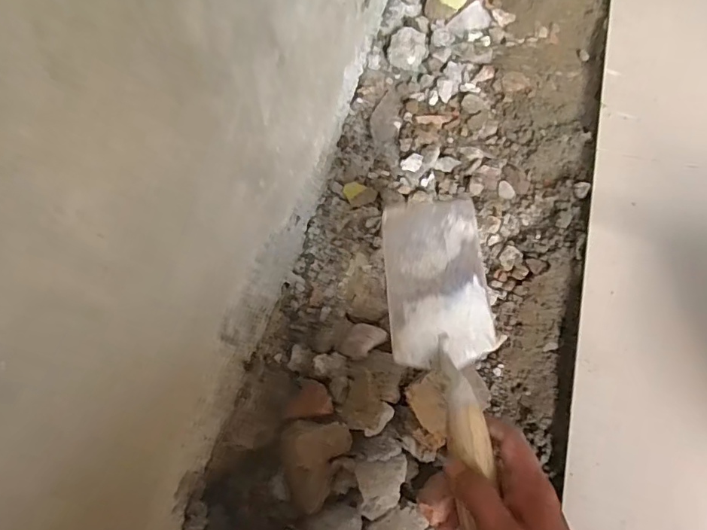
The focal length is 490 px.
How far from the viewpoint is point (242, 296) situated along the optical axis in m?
0.463

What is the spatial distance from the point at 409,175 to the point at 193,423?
0.412 metres

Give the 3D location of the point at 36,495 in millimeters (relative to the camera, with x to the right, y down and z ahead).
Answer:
(-161, 118, 259)

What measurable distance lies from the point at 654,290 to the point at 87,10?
590mm

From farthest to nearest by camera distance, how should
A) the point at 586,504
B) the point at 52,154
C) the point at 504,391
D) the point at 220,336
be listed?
the point at 504,391 → the point at 586,504 → the point at 220,336 → the point at 52,154

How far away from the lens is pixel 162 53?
0.273 metres

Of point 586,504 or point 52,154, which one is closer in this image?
point 52,154

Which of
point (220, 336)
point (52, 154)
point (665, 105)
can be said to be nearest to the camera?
point (52, 154)

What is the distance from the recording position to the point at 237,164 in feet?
1.277

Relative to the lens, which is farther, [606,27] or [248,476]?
[606,27]

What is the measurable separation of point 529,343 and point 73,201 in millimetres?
485

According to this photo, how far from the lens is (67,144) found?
0.227 metres

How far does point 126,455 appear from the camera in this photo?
330 millimetres

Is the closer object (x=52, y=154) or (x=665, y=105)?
(x=52, y=154)

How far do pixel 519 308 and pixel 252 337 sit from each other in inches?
12.41

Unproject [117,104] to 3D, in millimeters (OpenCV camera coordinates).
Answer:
(-116, -79, 251)

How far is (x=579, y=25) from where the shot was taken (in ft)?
2.420

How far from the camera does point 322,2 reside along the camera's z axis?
49.4 centimetres

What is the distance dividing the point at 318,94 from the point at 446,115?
0.246m

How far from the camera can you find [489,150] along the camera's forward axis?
2.226 feet

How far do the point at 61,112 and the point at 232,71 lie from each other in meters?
0.156

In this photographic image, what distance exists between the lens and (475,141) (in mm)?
686

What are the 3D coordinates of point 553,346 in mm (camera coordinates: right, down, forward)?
(234, 96, 557)
